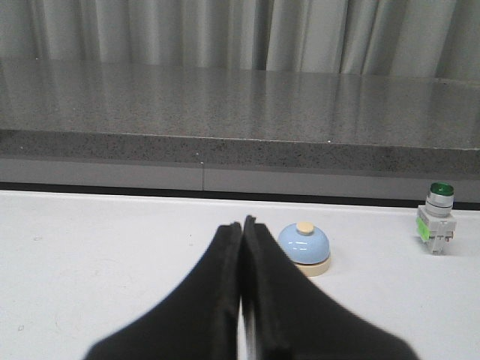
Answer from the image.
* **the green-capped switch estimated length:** 9 centimeters
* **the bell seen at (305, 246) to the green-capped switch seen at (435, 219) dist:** 16 centimeters
